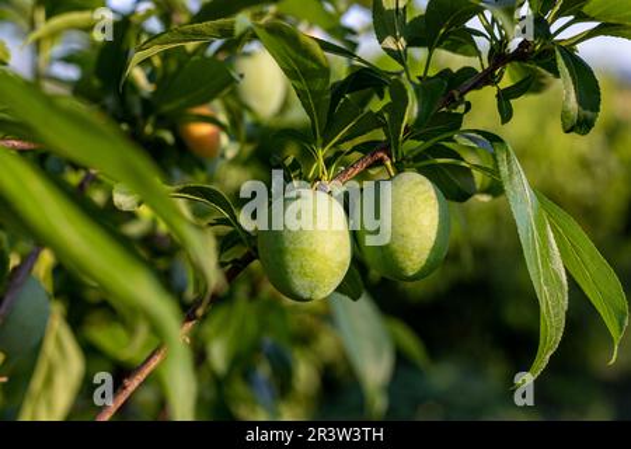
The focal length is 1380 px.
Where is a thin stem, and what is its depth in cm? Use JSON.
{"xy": [341, 180], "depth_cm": 53.7}
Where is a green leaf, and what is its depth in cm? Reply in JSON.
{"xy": [536, 253], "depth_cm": 49.5}
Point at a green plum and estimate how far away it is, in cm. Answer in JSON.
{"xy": [306, 246], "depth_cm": 50.0}
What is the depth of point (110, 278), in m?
0.370
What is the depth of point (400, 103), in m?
0.519
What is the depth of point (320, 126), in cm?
55.4
